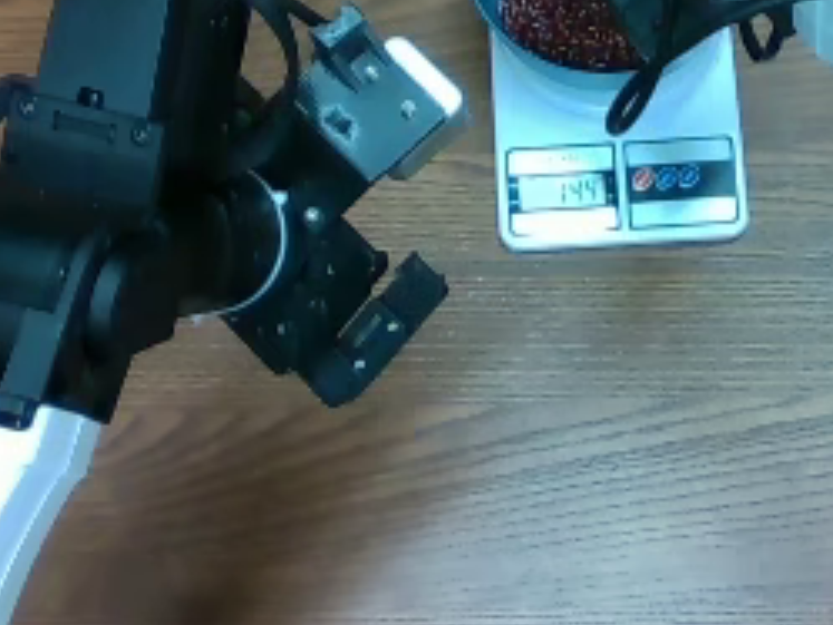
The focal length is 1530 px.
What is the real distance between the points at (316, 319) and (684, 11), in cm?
25.8
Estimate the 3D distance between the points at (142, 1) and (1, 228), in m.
0.09
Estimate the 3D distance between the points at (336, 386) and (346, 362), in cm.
1.0
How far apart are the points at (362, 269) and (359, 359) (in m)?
0.04
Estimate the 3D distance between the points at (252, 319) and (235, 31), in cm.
13.6
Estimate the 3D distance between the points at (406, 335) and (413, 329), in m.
0.005
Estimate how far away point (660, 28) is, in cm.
74.0
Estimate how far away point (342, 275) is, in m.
0.58
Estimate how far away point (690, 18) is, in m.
0.74
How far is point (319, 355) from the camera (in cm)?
60.6
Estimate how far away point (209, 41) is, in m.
0.49
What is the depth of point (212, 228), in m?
0.52
